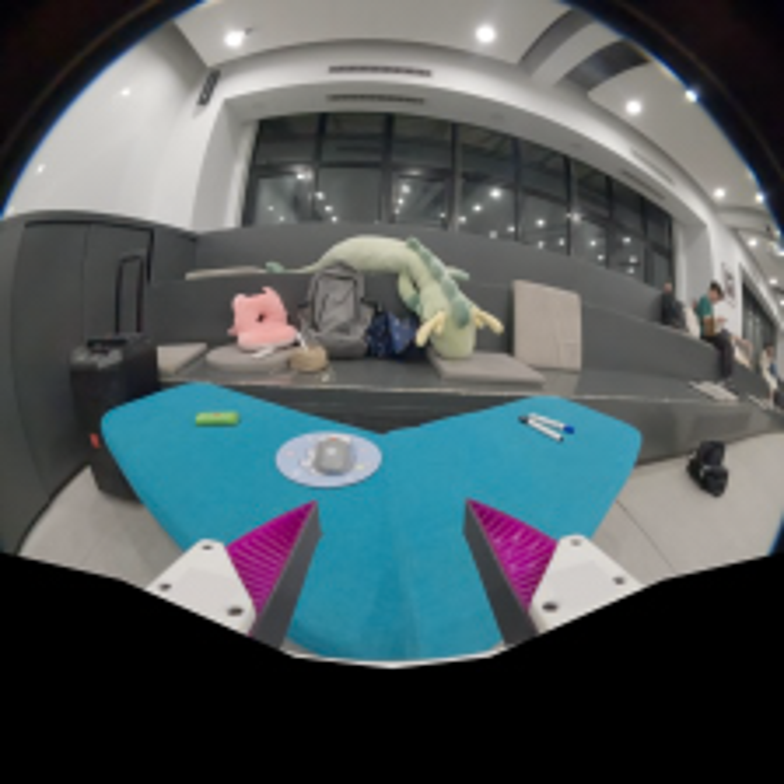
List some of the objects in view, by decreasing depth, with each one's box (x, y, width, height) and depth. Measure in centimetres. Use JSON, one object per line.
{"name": "beige cushion", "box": [514, 280, 67, 91], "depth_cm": 150.4}
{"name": "pink plush toy", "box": [228, 287, 70, 63], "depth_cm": 139.7}
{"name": "dark blue bag", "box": [368, 308, 52, 49], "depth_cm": 137.7}
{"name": "gray backpack", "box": [298, 262, 76, 98], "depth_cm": 133.4}
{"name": "green dragon plush toy", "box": [266, 234, 238, 126], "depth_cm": 131.1}
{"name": "beige cushion", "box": [427, 350, 119, 35], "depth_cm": 127.3}
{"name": "beige cushion", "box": [206, 343, 88, 31], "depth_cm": 113.5}
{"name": "beige cushion", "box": [158, 343, 48, 31], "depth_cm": 109.1}
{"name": "light blue round plate", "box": [276, 430, 106, 56], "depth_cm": 53.5}
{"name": "gray computer mouse", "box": [312, 438, 42, 38], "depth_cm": 50.6}

